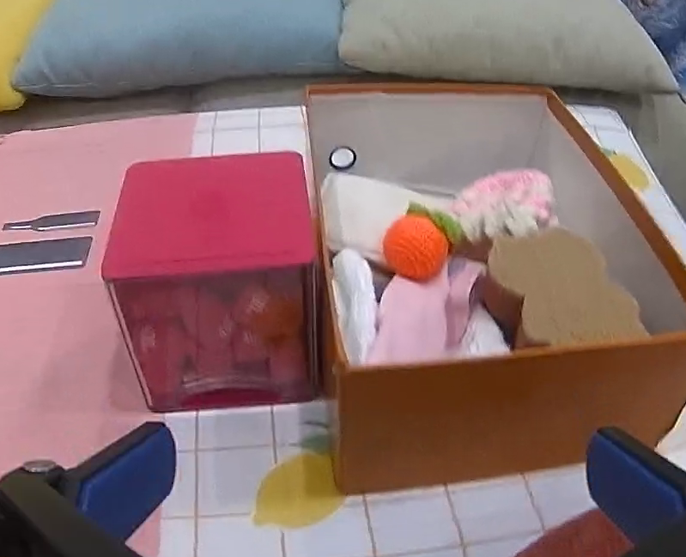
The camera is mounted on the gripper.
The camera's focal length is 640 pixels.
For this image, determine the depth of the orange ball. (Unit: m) ~0.396 meters.
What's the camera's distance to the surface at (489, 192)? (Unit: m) ~0.475 meters.
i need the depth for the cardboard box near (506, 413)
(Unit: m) ~0.323 meters.
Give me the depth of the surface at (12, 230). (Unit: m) ~0.548 meters.
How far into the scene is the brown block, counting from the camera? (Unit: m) ~0.358 meters.
